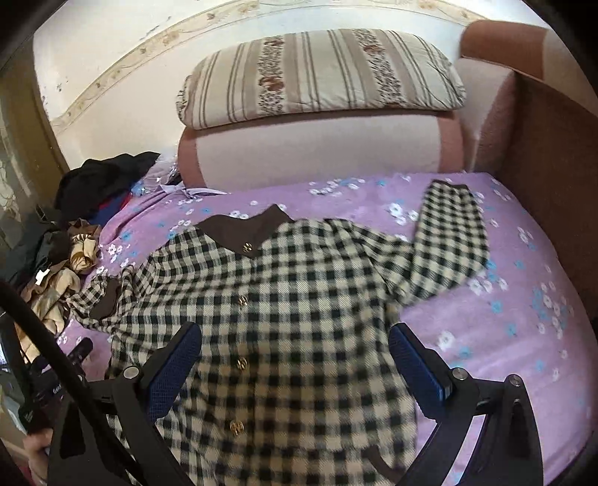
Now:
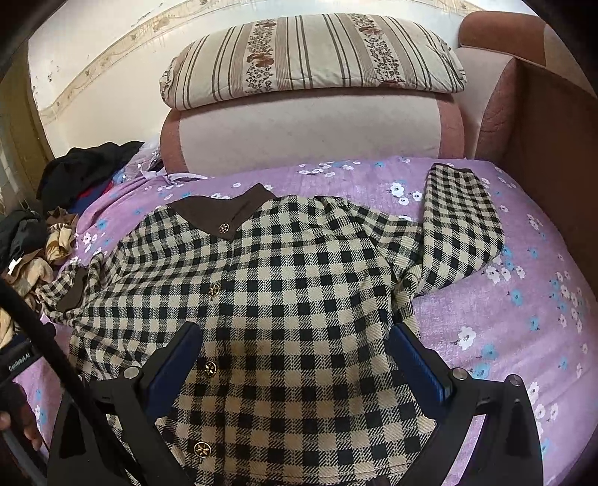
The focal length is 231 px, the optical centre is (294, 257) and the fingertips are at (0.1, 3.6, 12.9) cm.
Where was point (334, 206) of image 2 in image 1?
[340, 229]
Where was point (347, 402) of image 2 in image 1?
[347, 387]
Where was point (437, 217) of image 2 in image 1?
[428, 237]
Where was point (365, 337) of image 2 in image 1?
[362, 338]
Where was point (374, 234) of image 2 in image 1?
[373, 254]
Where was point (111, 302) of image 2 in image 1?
[150, 311]
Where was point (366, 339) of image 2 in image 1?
[362, 340]
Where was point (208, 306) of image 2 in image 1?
[238, 314]
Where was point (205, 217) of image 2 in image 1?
[229, 236]
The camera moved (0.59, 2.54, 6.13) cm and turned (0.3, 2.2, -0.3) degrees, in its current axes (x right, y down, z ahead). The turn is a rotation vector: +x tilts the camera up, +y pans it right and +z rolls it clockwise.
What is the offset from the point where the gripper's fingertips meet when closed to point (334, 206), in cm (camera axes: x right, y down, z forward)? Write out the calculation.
Same point in image 1: (340, 229)
Lens distortion: small
Without the rotation = (340, 229) rotated by (-0.3, -2.2, 0.3) degrees = (331, 231)
Shift in y = 231 − 206 = 25 px
Pixels from centre = 231 − 257 = -26 px
Depth = (focal length × move down − pixels from centre × move ahead) / shift = (231 × 2.54 − (-26) × 6.13) / 25 = (586.74 − (-159.38)) / 25 = 746.12 / 25 = 29.8 cm
Right of the camera ≈ 5.3 cm
Down from the camera ≈ -6.7 cm
Offset = (right, down, depth) − fingertips = (5.3, -6.7, 29.8) − (0.1, 3.6, 12.9) = (5.2, -10.3, 16.9) cm
Between the fingers? no
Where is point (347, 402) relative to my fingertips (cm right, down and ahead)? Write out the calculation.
Same point in image 1: (347, 387)
Lens distortion: large, but it has little effect on this depth
Without the rotation = (347, 387) rotated by (-0.3, -2.2, 0.3) degrees = (337, 388)
Shift in y = 388 − 402 = -14 px
Pixels from centre = 388 − 257 = 131 px
Depth = (focal length × move down − pixels from centre × move ahead) / shift = (231 × 2.54 − 131 × 6.13) / (-14) = (586.74 − 803.03) / (-14) = -216.29 / (-14) = 15.4 cm
Right of the camera ≈ 4.2 cm
Down from the camera ≈ 11.5 cm
Offset = (right, down, depth) − fingertips = (4.2, 11.5, 15.4) − (0.1, 3.6, 12.9) = (4.1, 7.9, 2.5) cm
Between the fingers? no
